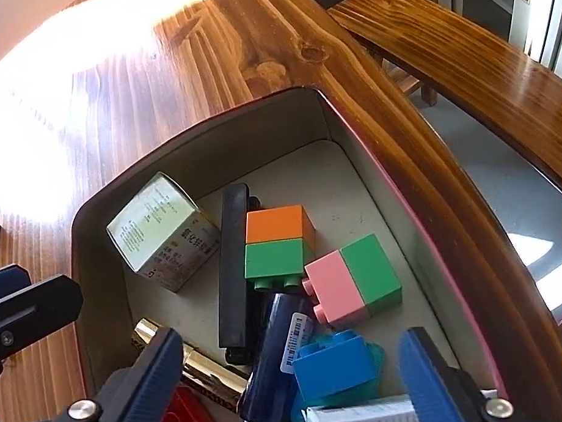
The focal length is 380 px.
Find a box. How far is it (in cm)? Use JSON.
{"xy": [162, 235], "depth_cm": 19.4}
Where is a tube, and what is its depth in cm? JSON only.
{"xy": [267, 399], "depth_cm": 16.5}
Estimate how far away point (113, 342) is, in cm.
20.2
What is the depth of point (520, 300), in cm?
17.4
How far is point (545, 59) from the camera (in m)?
0.72
